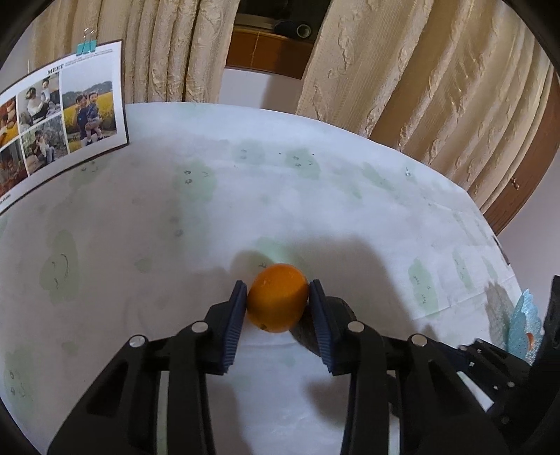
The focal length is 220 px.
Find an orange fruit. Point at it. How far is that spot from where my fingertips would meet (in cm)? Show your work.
Where the fingertips would meet: pixel (277, 287), depth ~ 13.1 cm
Orange fruit: pixel (277, 299), depth ~ 11.0 cm
Forward = object depth - fingertip depth = 11.0 - 13.1 = -2.1 cm
Right of the fingertips ~ 0.0 cm
Down from the fingertips ~ 0.1 cm
Total distance = sqrt(forward**2 + right**2 + down**2) = sqrt((-2.1)**2 + 0.0**2 + 0.1**2) = 2.1 cm
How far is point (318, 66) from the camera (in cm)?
40.6
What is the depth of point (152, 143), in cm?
21.9
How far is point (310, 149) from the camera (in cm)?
28.9
